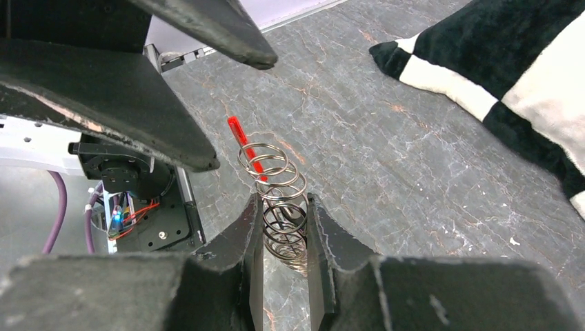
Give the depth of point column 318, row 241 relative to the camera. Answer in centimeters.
9cm

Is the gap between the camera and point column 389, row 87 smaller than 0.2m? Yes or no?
no

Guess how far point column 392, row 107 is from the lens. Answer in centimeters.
46cm

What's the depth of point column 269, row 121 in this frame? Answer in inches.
19in

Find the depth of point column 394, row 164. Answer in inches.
16in

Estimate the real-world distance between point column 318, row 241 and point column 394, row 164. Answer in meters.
0.35m

